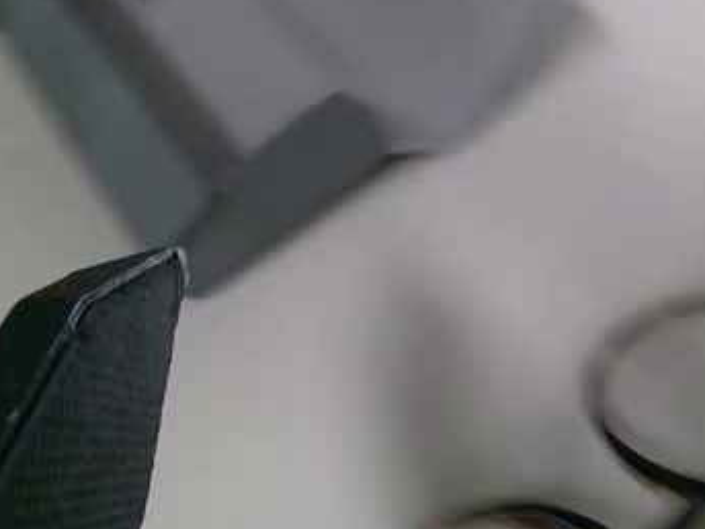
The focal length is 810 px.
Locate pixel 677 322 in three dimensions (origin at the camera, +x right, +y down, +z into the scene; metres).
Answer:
(0.071, 0.013, 0.174)

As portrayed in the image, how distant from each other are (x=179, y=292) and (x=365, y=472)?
0.254 feet

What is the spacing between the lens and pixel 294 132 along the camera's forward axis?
18.0 cm

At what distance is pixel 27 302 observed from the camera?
0.077 metres

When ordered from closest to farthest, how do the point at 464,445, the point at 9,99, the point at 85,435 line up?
the point at 85,435 < the point at 464,445 < the point at 9,99

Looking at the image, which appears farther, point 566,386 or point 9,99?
point 9,99

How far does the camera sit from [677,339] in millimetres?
172

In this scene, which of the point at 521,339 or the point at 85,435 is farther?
the point at 521,339

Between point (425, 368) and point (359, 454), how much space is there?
0.075ft

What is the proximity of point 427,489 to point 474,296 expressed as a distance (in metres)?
0.044

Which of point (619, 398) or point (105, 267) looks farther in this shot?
point (619, 398)

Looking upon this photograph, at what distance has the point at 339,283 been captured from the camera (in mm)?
185

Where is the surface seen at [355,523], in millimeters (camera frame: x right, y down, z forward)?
(1, 50, 159)

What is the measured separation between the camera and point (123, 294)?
3.27 inches

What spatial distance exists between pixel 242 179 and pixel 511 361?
0.069 meters

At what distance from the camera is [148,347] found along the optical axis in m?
0.089

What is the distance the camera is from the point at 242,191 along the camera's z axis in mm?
173

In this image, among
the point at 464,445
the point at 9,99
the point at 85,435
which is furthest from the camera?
the point at 9,99

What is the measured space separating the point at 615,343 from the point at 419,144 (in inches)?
2.66

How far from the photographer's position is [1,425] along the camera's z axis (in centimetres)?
6.3

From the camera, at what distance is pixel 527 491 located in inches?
6.33

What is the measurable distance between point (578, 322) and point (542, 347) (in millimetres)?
10

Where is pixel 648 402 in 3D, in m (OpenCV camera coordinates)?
(0.062, 0.029, 0.167)
